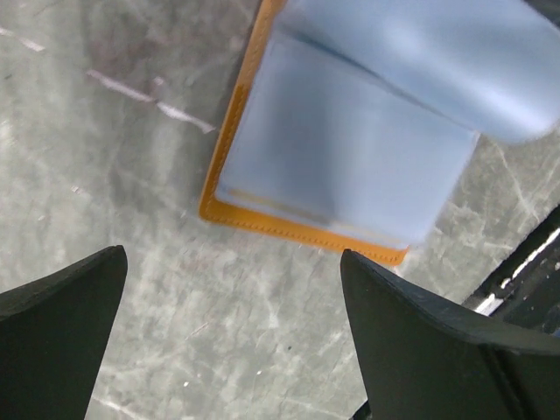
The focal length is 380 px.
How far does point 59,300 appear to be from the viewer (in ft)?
0.304

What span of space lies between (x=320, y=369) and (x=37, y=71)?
0.213 meters

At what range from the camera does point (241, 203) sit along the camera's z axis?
0.513ft

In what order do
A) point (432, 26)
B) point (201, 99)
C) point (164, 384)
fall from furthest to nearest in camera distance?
point (164, 384) > point (201, 99) > point (432, 26)

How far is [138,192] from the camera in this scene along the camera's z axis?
0.159 meters

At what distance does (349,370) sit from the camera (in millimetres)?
237

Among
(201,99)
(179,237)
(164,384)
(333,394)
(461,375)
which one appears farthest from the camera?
(333,394)

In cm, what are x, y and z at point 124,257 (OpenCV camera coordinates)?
(-6.1, 1.9, 14.4)

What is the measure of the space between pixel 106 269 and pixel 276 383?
0.499ft

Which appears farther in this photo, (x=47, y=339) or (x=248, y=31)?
(x=248, y=31)

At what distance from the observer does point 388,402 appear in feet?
0.332

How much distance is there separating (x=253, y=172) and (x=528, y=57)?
0.323 feet

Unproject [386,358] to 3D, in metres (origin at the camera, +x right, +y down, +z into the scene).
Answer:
(0.028, 0.040, 0.103)

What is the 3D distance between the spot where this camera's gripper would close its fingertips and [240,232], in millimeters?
29

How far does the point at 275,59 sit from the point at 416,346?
0.328ft

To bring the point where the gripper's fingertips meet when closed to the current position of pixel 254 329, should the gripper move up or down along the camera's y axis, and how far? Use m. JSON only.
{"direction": "down", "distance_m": 0.048}

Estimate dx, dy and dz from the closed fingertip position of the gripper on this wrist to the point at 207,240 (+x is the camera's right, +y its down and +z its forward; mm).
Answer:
(-15, -4, 28)

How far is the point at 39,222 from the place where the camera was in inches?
6.23

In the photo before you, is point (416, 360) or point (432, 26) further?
point (432, 26)

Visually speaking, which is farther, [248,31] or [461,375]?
[248,31]

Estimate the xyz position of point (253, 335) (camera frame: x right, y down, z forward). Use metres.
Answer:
(-0.015, 0.070, 0.210)

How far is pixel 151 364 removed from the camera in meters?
0.210

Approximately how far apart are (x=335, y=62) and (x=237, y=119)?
0.133ft

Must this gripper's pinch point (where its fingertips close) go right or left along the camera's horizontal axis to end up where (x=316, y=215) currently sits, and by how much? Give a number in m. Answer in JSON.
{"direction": "right", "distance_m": 0.034}

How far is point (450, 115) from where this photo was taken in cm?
14.6

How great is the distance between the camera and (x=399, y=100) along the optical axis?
0.144 metres
